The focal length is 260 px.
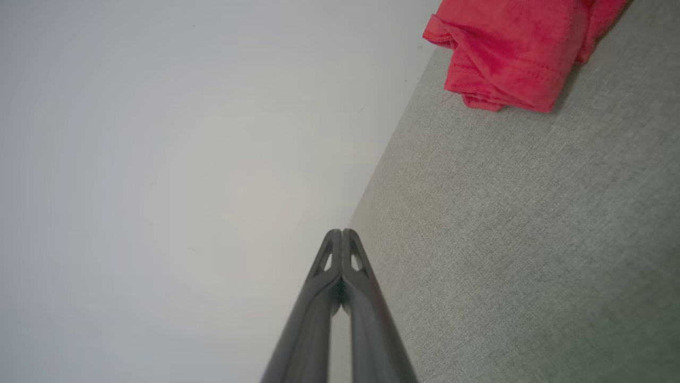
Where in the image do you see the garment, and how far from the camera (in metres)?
(510, 48), 0.151 metres

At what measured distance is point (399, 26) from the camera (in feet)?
1.631

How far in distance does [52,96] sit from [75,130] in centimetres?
6.5

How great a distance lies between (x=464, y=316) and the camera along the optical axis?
0.573ft

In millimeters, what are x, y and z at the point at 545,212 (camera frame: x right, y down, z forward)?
(115, 12, 144)

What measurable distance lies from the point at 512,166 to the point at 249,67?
481 millimetres

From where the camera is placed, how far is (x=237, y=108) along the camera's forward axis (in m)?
0.515

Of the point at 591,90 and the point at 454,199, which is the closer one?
the point at 591,90

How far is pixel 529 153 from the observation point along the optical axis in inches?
6.36

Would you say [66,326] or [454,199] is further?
[66,326]

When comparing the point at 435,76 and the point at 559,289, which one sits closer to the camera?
the point at 559,289

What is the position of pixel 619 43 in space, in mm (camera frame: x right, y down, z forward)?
(146, -77, 127)

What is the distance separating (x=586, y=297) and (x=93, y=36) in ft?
2.209

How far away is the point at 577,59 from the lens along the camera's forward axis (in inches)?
5.65

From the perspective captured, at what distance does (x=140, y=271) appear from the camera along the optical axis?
2.066 ft

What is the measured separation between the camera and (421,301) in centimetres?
21.6

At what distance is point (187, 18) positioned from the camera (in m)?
0.432

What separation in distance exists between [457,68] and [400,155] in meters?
0.151
